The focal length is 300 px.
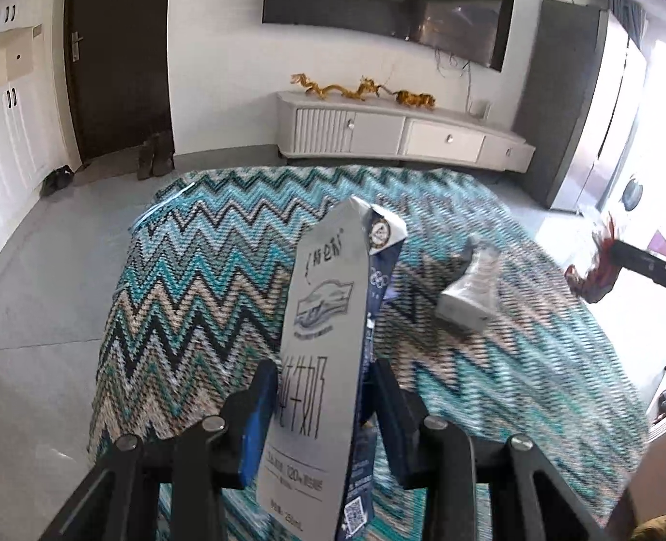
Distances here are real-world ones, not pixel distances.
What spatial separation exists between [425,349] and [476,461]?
201mm

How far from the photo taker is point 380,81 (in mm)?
1493

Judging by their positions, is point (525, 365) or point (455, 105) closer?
point (525, 365)

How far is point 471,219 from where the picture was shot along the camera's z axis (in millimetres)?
439

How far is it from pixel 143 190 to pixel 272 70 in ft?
3.128

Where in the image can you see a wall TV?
(387, 7)

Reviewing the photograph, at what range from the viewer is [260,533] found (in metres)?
0.128

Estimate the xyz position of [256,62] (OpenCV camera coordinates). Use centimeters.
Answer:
(-38.9, -110.6, 124.9)

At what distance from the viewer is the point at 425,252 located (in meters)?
0.357

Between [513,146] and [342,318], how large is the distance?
7.342 feet

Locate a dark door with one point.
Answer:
(120,60)

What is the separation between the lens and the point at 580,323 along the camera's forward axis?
0.297 m

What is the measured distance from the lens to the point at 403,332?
0.263m

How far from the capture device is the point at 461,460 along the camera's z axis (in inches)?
2.19

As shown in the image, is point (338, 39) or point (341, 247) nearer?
point (341, 247)

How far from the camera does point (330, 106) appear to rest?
1.283m

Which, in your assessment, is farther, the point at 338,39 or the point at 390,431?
the point at 338,39

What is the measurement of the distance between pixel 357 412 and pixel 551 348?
304 mm

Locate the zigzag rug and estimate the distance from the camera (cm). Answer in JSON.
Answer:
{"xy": [193, 293], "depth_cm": 26.3}

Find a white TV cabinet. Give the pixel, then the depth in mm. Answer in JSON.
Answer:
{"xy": [402, 132], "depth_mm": 1484}

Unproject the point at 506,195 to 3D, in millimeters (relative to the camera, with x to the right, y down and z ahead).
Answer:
(1223, -541, 1794)
